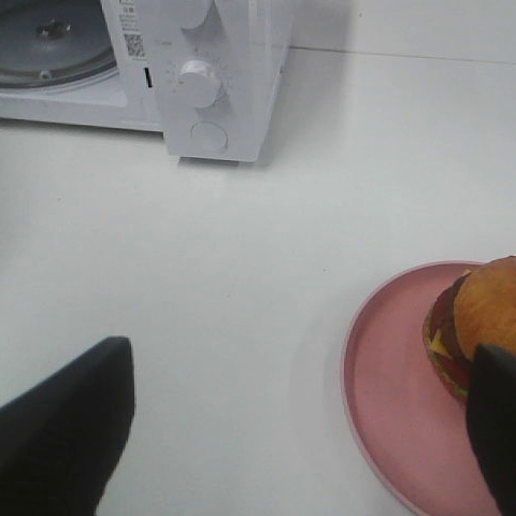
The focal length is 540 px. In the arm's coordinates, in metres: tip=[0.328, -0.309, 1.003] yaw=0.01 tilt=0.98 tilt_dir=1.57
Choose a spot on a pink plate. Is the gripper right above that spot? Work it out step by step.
Pink plate: at (392, 399)
Where the gripper would land: below the image
Error right in the image ~ 0.072 m
Error up in the image ~ 0.082 m
Image right, in the arm's axes = (cos(yaw), sin(yaw)) = (cos(0.01), sin(0.01)) = (1.000, 0.010)
Image up, in the arm's axes = (-sin(yaw), cos(yaw)) = (-0.010, 1.000)
Move = error right * image right + error up * image up = 0.072 * (1.000, 0.010) + 0.082 * (-0.010, 1.000) = (0.071, 0.083) m
New position = tip + move = (0.328, -0.309) + (0.071, 0.083) = (0.399, -0.226) m
Distance to move = sqrt(0.071**2 + 0.083**2) = 0.109 m
Lined up (within 0.02 m)? 0.109 >= 0.02, so no
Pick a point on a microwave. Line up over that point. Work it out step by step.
Microwave: at (221, 75)
Where the gripper would land: below the image
Error right in the image ~ -0.062 m
Error up in the image ~ 0.343 m
Image right, in the arm's axes = (cos(yaw), sin(yaw)) = (cos(0.01), sin(0.01)) = (1.000, 0.010)
Image up, in the arm's axes = (-sin(yaw), cos(yaw)) = (-0.010, 1.000)
Move = error right * image right + error up * image up = -0.062 * (1.000, 0.010) + 0.343 * (-0.010, 1.000) = (-0.065, 0.342) m
New position = tip + move = (0.328, -0.309) + (-0.065, 0.342) = (0.263, 0.033) m
Distance to move = sqrt((-0.065)**2 + 0.342**2) = 0.348 m
Lined up before moving (within 0.02 m)? 0.348 >= 0.02, so no
